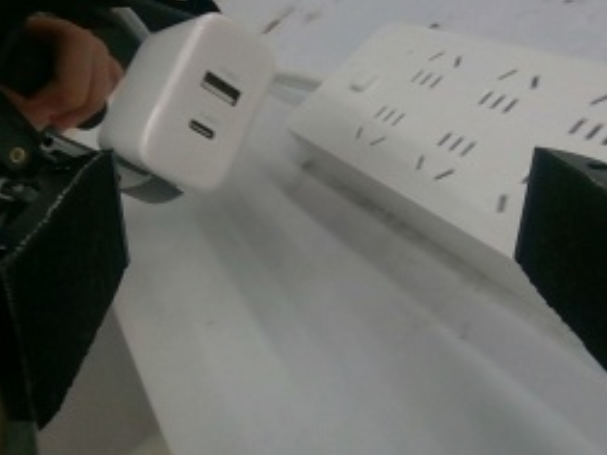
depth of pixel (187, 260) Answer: 30.8cm
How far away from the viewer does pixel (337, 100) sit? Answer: 27.3cm
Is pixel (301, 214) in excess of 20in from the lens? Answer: No
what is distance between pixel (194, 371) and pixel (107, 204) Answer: 17.0cm
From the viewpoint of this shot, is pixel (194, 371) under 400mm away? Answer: Yes
